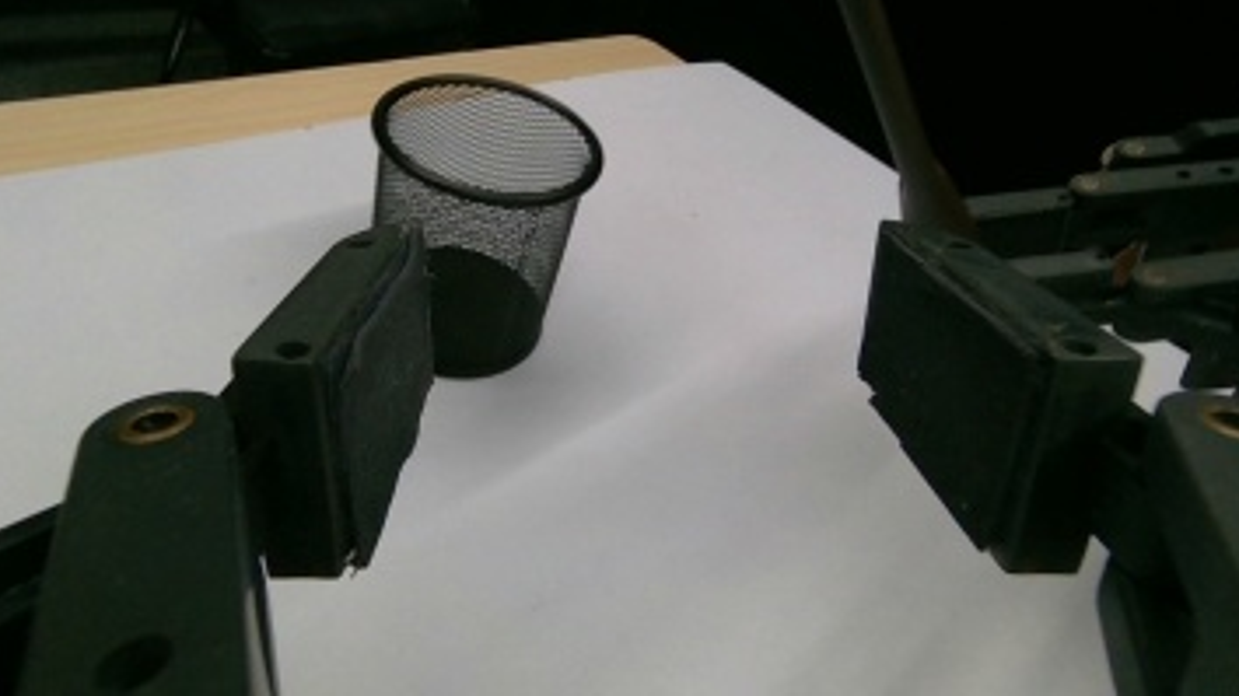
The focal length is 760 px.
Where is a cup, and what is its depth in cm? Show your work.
Position in the image: (491, 155)
Edges: (486, 78), (486, 375)
Size in the image = 375 - 78 = 297 px
Physical size ≈ 12.8 cm
Distance = focal length · physical size / size in the image = 760 · 12.8 / 297 = 32.8 cm
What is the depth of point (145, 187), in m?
0.365
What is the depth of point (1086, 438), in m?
0.073
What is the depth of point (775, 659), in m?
0.266
